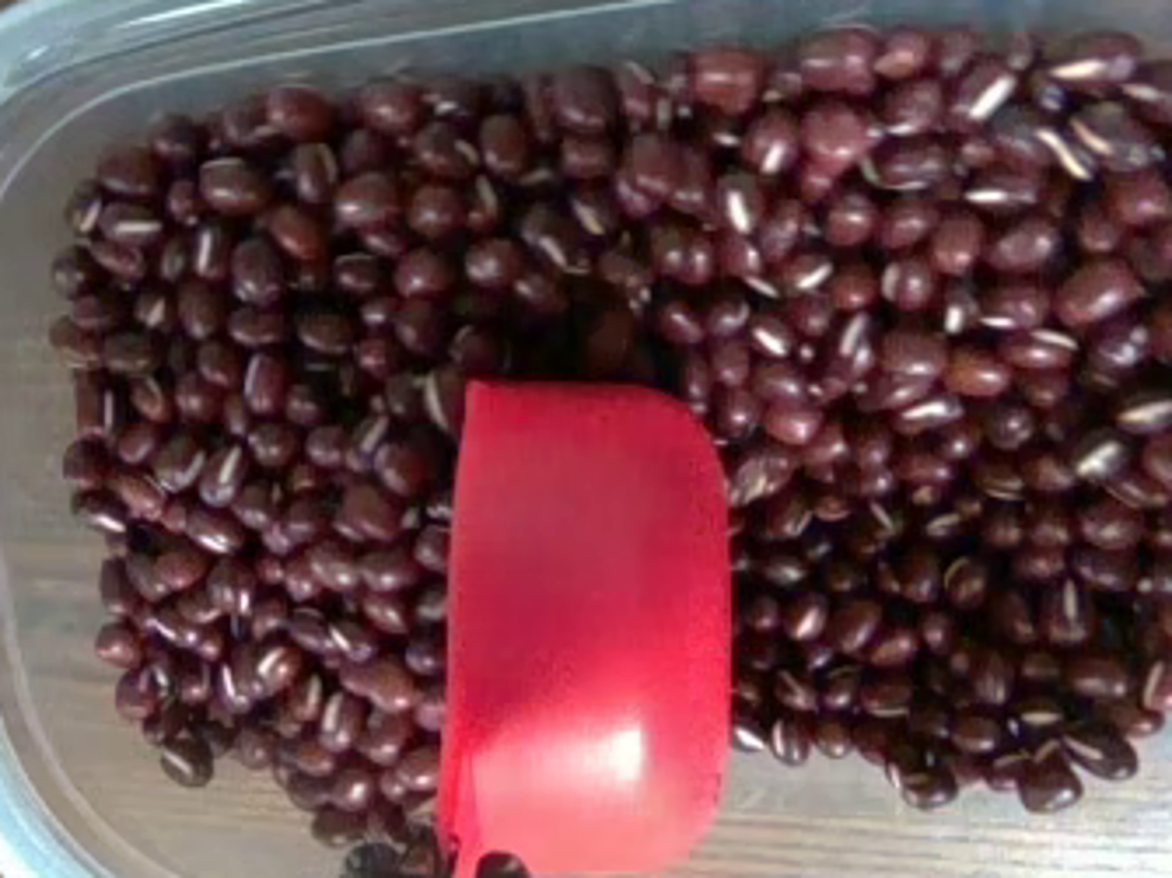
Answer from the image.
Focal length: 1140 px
gripper aperture needed for the orange-red scoop? (in inches)
Answer:
About 1.1 inches.
Let me know the length of the orange-red scoop. (in inches)
Answer:
About 1.9 inches.
